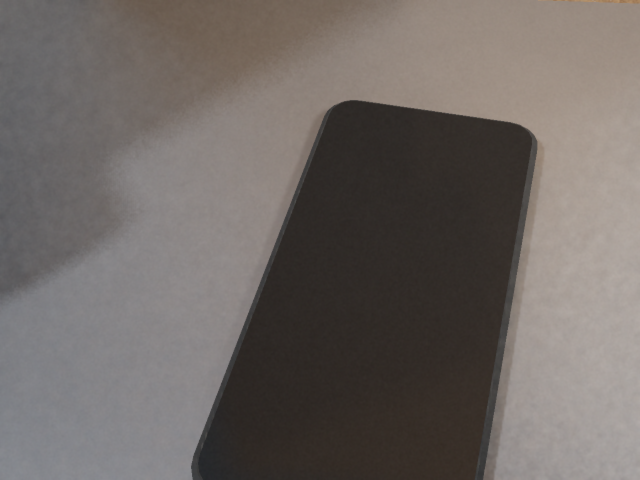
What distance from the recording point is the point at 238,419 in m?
0.227

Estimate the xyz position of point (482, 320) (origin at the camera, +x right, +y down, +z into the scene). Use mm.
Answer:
(44, 22, 243)

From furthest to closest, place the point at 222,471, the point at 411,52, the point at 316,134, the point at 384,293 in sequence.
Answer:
the point at 411,52, the point at 316,134, the point at 384,293, the point at 222,471

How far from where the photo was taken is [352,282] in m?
0.253

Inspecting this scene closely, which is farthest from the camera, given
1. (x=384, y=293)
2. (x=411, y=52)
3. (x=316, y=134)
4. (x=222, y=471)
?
(x=411, y=52)

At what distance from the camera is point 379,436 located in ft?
0.729

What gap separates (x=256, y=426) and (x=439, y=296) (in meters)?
0.063

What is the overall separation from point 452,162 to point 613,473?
10.6 cm

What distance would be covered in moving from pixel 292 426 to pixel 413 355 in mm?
38

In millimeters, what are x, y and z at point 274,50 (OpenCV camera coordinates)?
(-17, -71, 334)

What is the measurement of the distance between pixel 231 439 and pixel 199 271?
2.45 inches

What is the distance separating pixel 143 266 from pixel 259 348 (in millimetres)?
53

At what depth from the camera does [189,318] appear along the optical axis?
0.846 ft

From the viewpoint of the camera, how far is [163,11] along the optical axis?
0.352 m

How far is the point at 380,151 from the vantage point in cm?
28.6

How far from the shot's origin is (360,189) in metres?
0.276

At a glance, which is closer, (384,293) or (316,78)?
(384,293)

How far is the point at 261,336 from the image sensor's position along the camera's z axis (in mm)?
243

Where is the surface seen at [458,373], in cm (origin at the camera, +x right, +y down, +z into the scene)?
(3.6, 3.5, 23.3)

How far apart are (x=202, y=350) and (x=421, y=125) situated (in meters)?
0.104

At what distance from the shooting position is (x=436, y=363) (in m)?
0.235

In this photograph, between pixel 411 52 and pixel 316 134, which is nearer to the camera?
pixel 316 134

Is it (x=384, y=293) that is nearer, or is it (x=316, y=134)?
(x=384, y=293)
